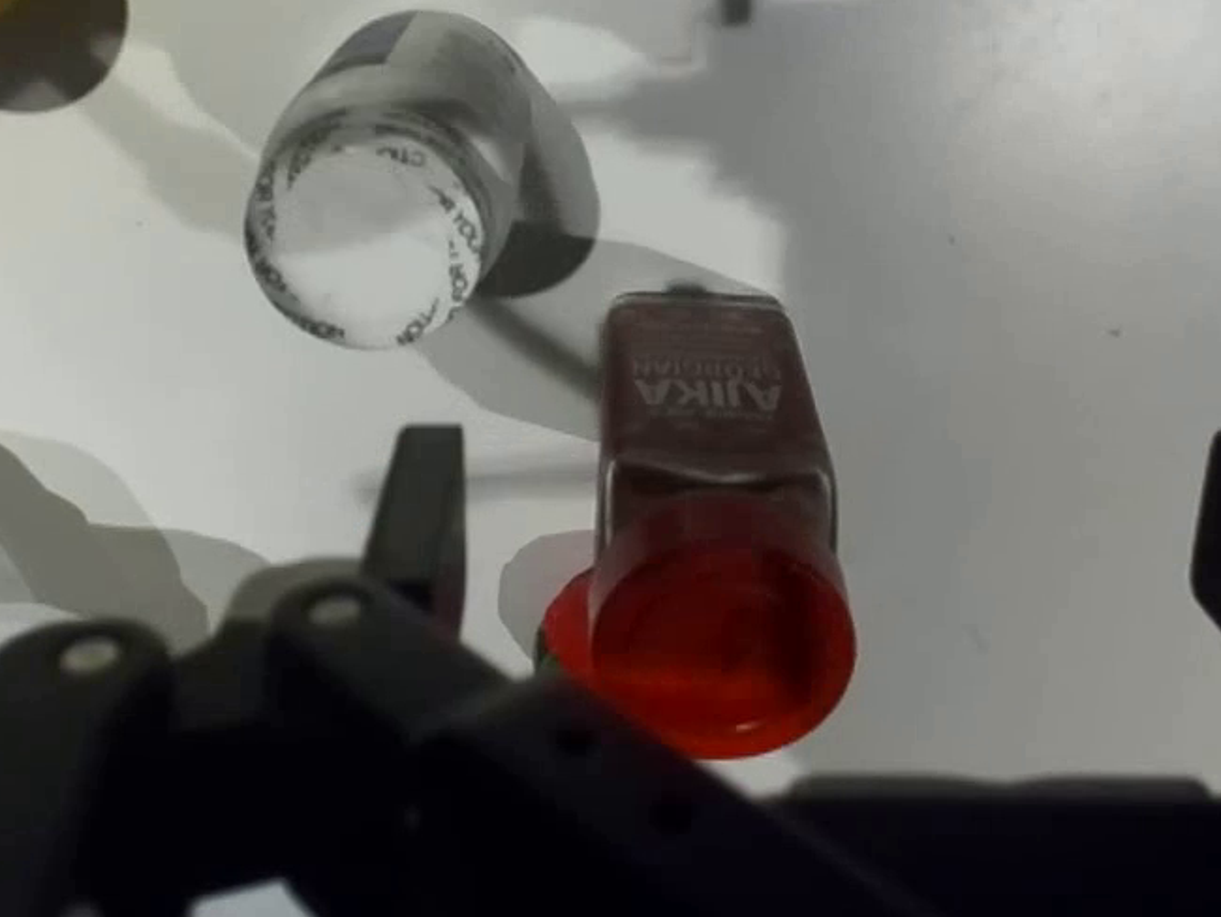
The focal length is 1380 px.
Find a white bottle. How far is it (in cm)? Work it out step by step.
Position in the image: (384, 205)
Edges: (288, 107), (500, 249)
Size in the image = √((500 − 288)² + (249 − 107)²) = 255 px
Real size ≈ 4.3 cm
Depth = focal length × real size ÷ size in the image = 1380 × 4.3 ÷ 255 = 23.3 cm
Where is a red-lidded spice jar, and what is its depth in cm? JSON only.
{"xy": [716, 651], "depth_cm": 22.6}
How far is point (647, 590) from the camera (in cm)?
22.3
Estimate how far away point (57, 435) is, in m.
0.34
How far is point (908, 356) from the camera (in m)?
0.32
